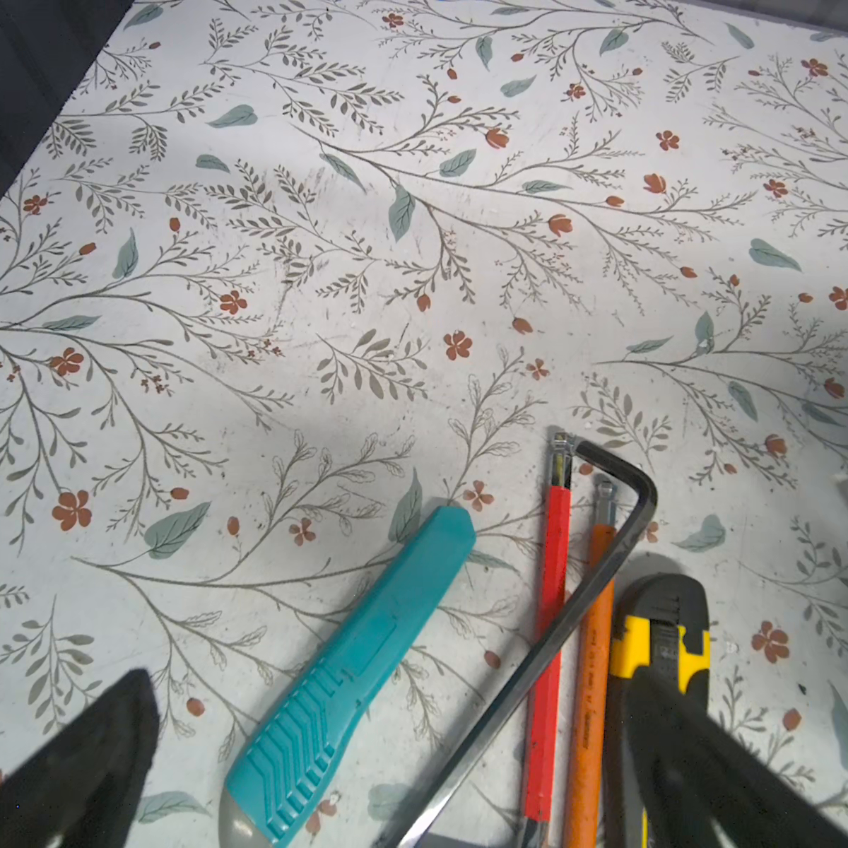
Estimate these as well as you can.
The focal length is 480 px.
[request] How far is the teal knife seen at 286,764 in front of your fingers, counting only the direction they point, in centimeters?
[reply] 5.1 centimeters
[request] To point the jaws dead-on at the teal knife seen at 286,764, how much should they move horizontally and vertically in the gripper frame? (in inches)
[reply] 1.5 inches left and 4.2 inches down
